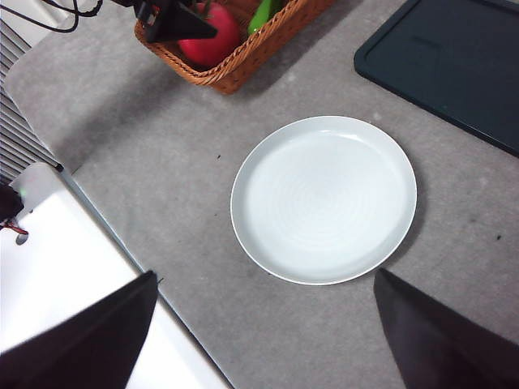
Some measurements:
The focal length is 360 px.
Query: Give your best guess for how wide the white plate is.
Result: About 18.6 centimetres across.
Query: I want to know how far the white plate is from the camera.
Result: Somewhere near 37.7 centimetres.
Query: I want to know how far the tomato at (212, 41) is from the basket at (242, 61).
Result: They're about 5.7 centimetres apart.
